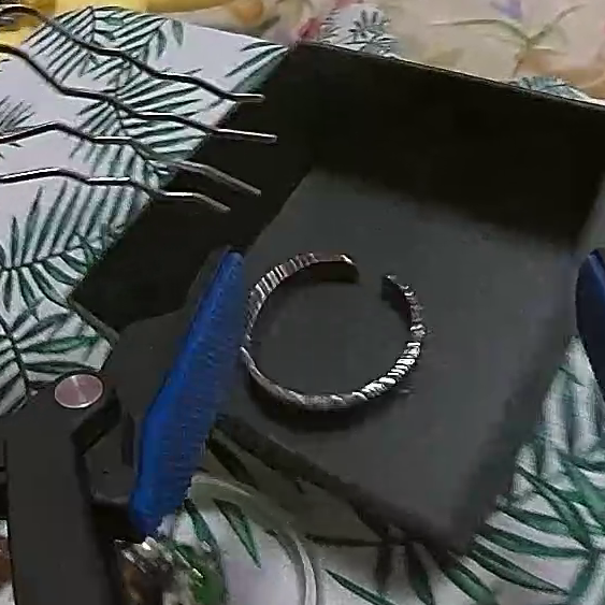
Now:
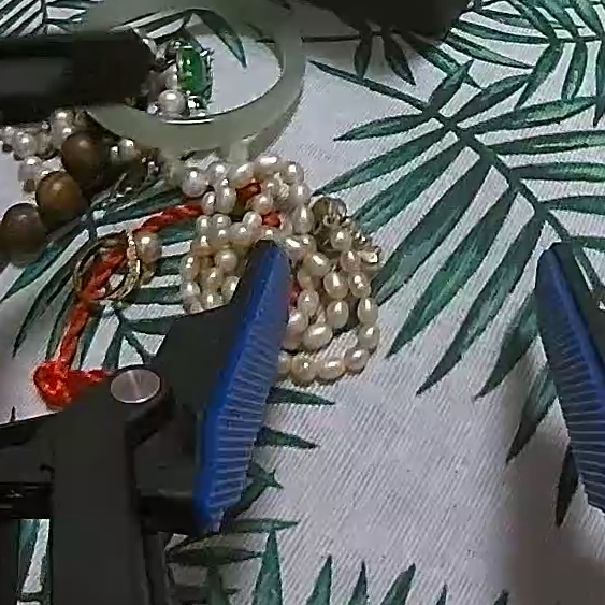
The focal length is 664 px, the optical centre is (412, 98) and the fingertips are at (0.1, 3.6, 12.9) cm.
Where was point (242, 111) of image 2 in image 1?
out of view
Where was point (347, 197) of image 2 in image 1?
out of view
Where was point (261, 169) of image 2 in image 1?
out of view
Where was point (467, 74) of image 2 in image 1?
[495, 601]
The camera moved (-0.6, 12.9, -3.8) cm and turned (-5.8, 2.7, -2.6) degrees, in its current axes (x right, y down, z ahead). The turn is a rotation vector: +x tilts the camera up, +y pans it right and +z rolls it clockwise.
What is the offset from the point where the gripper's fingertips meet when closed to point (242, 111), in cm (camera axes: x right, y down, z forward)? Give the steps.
Match in image 1: out of view, so can't triangulate
Depth by eye ≈ 18.2 cm
Right of the camera = (x - centre x) · depth / focal length = (242 - 412) · 18.2 / 664 = -4.7 cm
Down from the camera = (y - centre y) · depth / focal length = (111 - 98) · 18.2 / 664 = 0.4 cm
Offset = (right, down, depth) - fingertips = (-4.7, 0.4, 18.2) - (0.1, 3.6, 12.9) = (-4.8, -3.2, 5.3) cm
Between the fingers? no
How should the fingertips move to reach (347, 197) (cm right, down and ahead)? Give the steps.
Match in image 1: out of view, so can't triangulate
Depth by eye ≈ 16.7 cm
Right of the camera = (x - centre x) · depth / focal length = (347 - 412) · 16.7 / 664 = -1.6 cm
Down from the camera = (y - centre y) · depth / focal length = (197 - 98) · 16.7 / 664 = 2.5 cm
Offset = (right, down, depth) - fingertips = (-1.6, 2.5, 16.7) - (0.1, 3.6, 12.9) = (-1.7, -1.1, 3.8) cm
Between the fingers? no
